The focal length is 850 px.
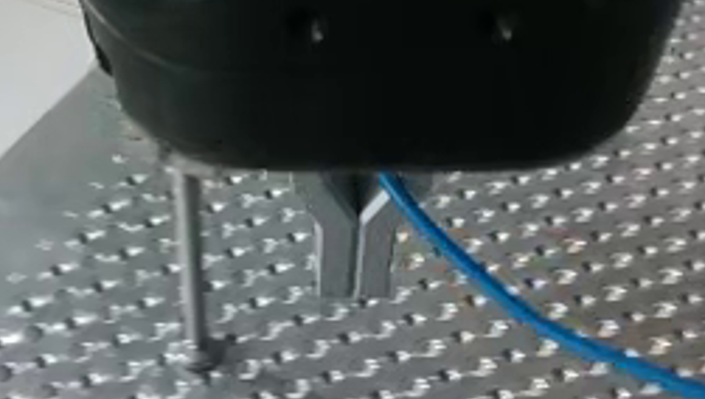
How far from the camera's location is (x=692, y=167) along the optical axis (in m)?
0.43

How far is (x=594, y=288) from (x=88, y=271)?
21.1 centimetres

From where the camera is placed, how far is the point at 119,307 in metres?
0.33

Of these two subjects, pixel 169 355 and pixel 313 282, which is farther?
pixel 313 282

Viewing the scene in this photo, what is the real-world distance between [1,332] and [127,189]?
3.52 inches

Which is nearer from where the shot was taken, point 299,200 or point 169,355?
point 169,355

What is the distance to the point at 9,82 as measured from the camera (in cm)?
146.6

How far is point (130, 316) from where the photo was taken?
33.1 centimetres

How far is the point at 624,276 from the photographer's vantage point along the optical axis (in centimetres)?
37.3

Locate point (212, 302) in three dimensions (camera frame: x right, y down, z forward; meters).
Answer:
(-0.057, 0.042, 0.341)

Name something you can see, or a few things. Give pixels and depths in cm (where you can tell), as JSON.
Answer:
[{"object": "blue cable", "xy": [585, 347]}, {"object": "post", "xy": [183, 251], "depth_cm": 28.0}]

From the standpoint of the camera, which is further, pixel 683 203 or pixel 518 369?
pixel 683 203

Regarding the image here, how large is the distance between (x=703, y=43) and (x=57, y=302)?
0.38 metres

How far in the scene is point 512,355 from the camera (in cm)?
34.1

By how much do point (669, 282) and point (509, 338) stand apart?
0.277 ft

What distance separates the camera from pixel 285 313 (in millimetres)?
340

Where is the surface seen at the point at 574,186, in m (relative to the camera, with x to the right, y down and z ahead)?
(0.103, -0.006, 0.410)

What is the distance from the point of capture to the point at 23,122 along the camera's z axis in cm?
140.5
